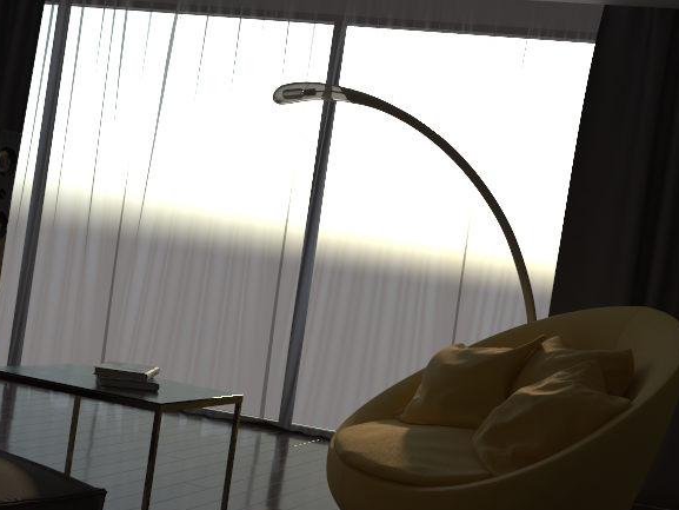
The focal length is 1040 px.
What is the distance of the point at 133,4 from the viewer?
6.60 meters

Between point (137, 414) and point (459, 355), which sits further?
point (137, 414)

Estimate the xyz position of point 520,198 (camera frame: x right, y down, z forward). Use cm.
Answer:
(102, -32, 576)

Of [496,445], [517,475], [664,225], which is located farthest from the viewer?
[664,225]

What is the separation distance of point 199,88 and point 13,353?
2.07m

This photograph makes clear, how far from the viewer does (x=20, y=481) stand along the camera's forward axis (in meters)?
2.36

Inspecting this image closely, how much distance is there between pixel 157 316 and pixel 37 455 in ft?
6.31

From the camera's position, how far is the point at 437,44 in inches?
235

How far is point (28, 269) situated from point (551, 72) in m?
3.48

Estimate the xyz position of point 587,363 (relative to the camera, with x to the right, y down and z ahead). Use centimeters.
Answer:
(86, 38, 357)

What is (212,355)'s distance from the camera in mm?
6311

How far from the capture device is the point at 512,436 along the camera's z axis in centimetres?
331

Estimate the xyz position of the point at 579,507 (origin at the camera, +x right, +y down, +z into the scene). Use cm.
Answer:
(71, 75, 304)

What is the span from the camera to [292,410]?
6090 millimetres

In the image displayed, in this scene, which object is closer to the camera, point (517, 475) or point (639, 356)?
point (517, 475)

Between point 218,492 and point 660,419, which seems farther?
point 218,492

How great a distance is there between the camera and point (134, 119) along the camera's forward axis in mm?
6539

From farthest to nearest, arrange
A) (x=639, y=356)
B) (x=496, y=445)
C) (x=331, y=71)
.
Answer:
(x=331, y=71), (x=639, y=356), (x=496, y=445)

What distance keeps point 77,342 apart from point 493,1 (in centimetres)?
328

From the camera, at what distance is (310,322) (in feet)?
20.0

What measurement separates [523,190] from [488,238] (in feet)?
1.10

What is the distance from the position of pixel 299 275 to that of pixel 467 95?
1425 mm

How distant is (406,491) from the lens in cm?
320
